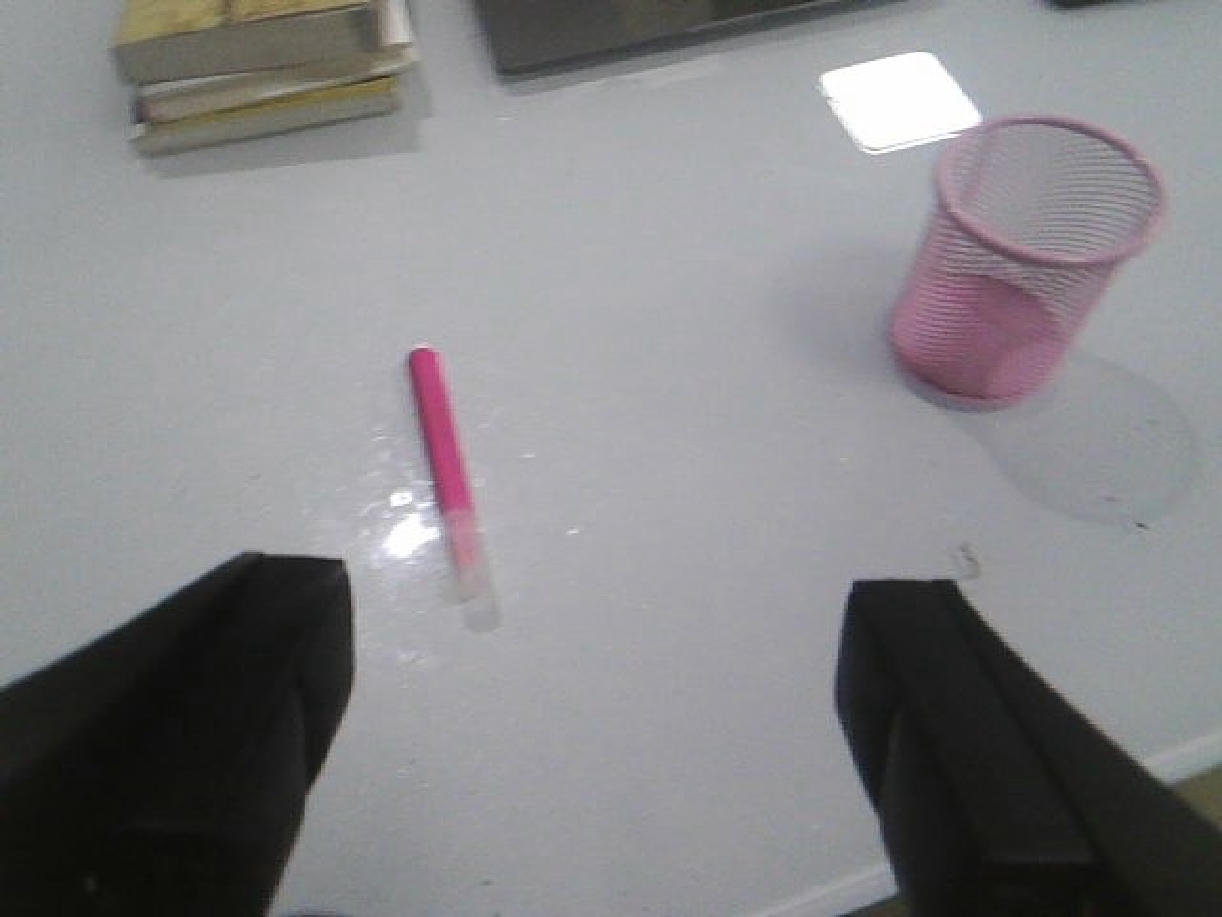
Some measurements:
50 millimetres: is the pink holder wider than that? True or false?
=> true
